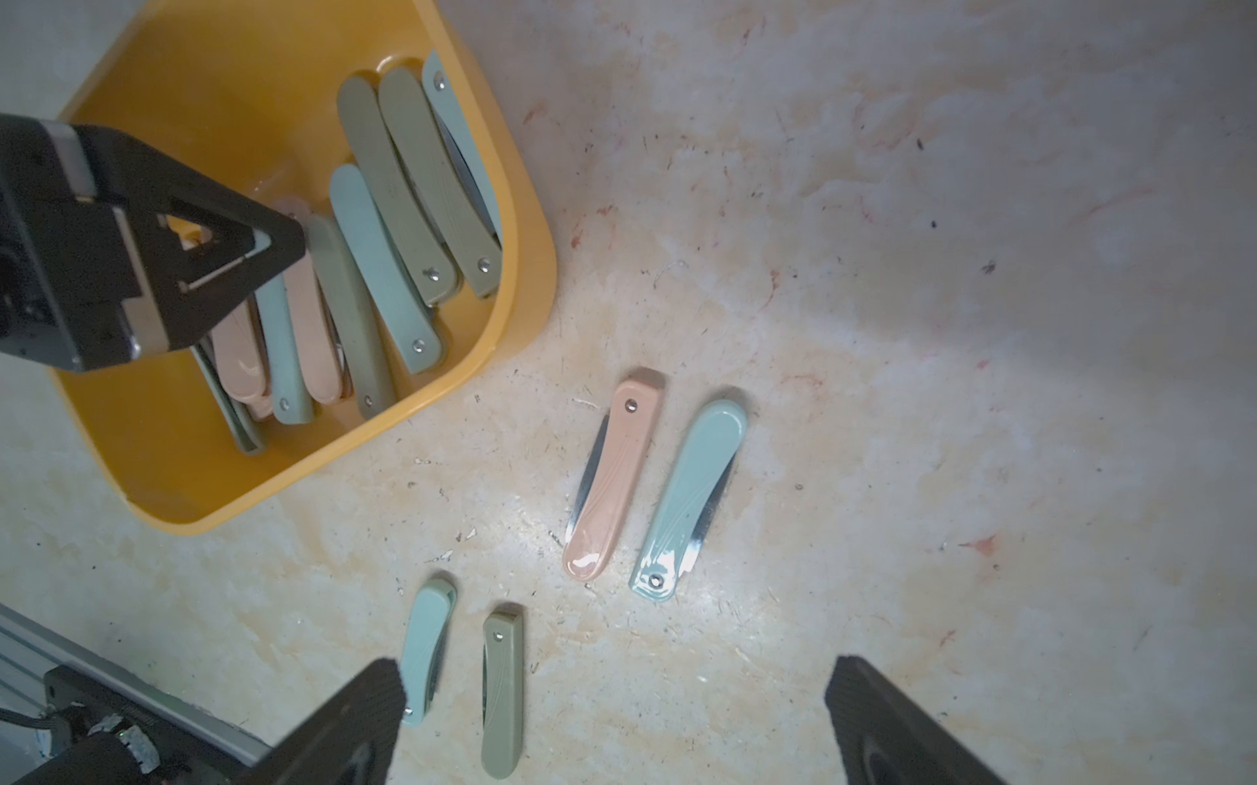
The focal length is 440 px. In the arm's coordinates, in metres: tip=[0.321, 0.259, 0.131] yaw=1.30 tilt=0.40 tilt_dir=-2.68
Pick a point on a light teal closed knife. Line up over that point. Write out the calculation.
Light teal closed knife: at (691, 496)
Going straight down, the gripper lands at: (688, 492)
Offset right in the picture: about 0.001 m
Offset up in the picture: about -0.002 m
Picture right, in the arm's axes = (cos(yaw), sin(yaw)) = (cos(1.30), sin(1.30)) = (0.267, 0.964)
Picture up, in the arm's axes = (-sin(yaw), cos(yaw)) = (-0.964, 0.267)
Move = offset right * picture right + offset up * picture up = 0.001 * (0.267, 0.964) + (-0.002) * (-0.964, 0.267) = (0.002, 0.000) m
Goal = tip + move = (0.321, 0.259) + (0.002, 0.000) = (0.323, 0.259) m
Length of the move = sqrt(0.002^2 + 0.000^2) = 0.002 m
Already lined up (within 0.02 m)? 0.002 < 0.02, so yes
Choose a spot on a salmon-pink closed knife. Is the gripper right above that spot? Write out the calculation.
Salmon-pink closed knife: at (613, 476)
Going straight down, the gripper lands at: (688, 492)
Offset right in the picture: about -0.035 m
Offset up in the picture: about 0.004 m
Picture right, in the arm's axes = (cos(yaw), sin(yaw)) = (cos(1.30), sin(1.30)) = (0.267, 0.964)
Picture up, in the arm's axes = (-sin(yaw), cos(yaw)) = (-0.964, 0.267)
Move = offset right * picture right + offset up * picture up = -0.035 * (0.267, 0.964) + 0.004 * (-0.964, 0.267) = (-0.013, -0.033) m
Goal = tip + move = (0.321, 0.259) + (-0.013, -0.033) = (0.308, 0.226) m
Length of the move = sqrt((-0.013)^2 + (-0.033)^2) = 0.035 m
Lined up (within 0.02 m)? 0.035 >= 0.02, so no
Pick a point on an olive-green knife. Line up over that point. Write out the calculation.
Olive-green knife: at (501, 685)
Going straight down, the gripper lands at: (688, 492)
Offset right in the picture: about -0.100 m
Offset up in the picture: about -0.117 m
Picture right, in the arm's axes = (cos(yaw), sin(yaw)) = (cos(1.30), sin(1.30)) = (0.267, 0.964)
Picture up, in the arm's axes = (-sin(yaw), cos(yaw)) = (-0.964, 0.267)
Move = offset right * picture right + offset up * picture up = -0.100 * (0.267, 0.964) + (-0.117) * (-0.964, 0.267) = (0.086, -0.128) m
Goal = tip + move = (0.321, 0.259) + (0.086, -0.128) = (0.407, 0.131) m
Length of the move = sqrt(0.086^2 + (-0.128)^2) = 0.154 m
Already lined up (within 0.02 m)? 0.154 >= 0.02, so no
